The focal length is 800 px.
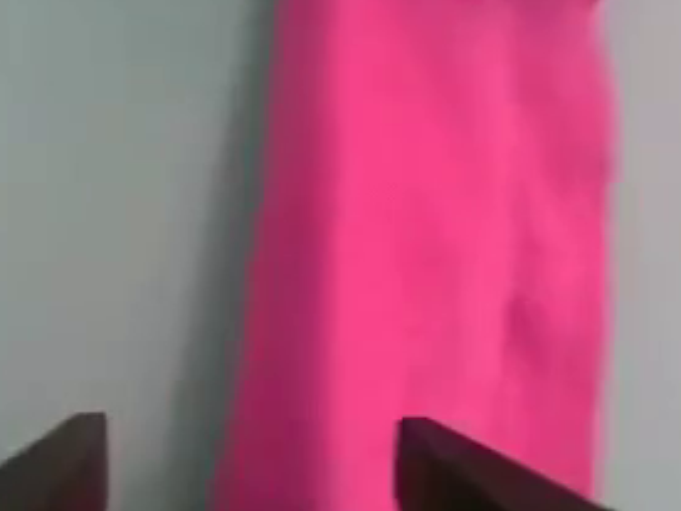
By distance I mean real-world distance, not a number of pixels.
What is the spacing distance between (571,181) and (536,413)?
0.222ft

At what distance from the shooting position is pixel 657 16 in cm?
29.5

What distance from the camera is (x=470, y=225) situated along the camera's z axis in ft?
0.659

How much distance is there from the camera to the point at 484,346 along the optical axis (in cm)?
19.3

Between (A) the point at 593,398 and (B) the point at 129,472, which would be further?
(A) the point at 593,398

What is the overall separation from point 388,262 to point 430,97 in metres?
0.051

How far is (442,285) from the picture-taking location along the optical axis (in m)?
0.189

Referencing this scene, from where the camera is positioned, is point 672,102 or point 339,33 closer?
point 339,33

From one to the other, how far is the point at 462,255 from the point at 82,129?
0.304 feet

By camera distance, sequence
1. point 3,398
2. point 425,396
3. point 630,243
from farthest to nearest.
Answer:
point 630,243, point 425,396, point 3,398

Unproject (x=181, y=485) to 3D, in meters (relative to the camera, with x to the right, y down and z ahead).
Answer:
(-0.029, 0.042, 0.141)

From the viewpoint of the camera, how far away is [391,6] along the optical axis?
211mm

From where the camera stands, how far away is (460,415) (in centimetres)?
18.2

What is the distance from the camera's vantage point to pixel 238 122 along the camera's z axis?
0.573ft

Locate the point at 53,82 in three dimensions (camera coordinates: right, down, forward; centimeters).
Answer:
(-5.6, -3.4, 15.2)

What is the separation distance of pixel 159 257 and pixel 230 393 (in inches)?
1.19

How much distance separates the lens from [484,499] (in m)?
0.081

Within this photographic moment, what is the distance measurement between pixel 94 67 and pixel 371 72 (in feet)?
0.224

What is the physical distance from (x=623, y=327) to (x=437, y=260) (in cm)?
7.2

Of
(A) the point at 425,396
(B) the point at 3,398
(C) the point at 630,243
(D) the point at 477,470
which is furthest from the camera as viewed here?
(C) the point at 630,243

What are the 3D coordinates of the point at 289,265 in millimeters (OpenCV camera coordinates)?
(-11, 2, 169)

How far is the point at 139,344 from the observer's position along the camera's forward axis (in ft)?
0.477
